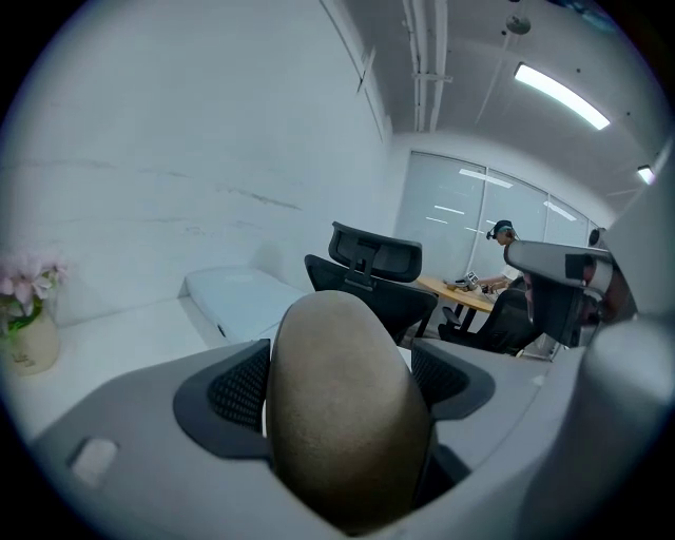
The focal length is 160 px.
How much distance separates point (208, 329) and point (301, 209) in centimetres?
58.9

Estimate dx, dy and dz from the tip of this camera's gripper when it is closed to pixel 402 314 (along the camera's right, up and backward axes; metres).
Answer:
(0.211, -0.109, -0.407)

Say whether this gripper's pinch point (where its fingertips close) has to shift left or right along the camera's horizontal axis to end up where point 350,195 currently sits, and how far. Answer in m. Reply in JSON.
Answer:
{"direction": "right", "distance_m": 0.079}

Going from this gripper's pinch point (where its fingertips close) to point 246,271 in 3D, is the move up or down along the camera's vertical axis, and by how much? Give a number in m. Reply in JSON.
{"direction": "up", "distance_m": 0.042}

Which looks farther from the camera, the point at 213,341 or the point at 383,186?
the point at 383,186

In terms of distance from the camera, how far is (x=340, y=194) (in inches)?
38.08

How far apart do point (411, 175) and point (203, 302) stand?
2.284 m

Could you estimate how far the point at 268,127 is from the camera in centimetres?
39.5

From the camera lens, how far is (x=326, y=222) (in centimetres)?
92.3

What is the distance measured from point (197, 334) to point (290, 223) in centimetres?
53.3

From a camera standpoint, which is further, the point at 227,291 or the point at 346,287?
the point at 346,287

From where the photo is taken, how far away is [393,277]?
506mm

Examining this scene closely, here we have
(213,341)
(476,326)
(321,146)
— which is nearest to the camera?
(213,341)

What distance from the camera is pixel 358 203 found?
1.265 metres

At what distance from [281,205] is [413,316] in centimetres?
64.1

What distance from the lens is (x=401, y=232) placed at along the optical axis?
1.918 meters

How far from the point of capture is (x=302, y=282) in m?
0.849

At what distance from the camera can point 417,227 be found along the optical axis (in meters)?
1.839

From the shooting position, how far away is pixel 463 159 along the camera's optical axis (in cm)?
145.5

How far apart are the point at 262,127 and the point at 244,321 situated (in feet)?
1.844

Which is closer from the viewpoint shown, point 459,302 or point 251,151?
point 251,151

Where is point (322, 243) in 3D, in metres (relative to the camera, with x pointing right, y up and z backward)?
(-0.100, 0.150, -0.944)

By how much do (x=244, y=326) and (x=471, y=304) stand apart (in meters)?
1.307

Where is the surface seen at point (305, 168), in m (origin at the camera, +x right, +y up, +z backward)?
(-0.147, 0.438, -0.624)

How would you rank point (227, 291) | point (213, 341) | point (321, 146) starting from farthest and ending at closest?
point (321, 146)
point (227, 291)
point (213, 341)

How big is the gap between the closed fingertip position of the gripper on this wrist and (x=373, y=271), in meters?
0.426

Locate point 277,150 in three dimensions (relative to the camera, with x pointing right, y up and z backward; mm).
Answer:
(-216, 418, -469)
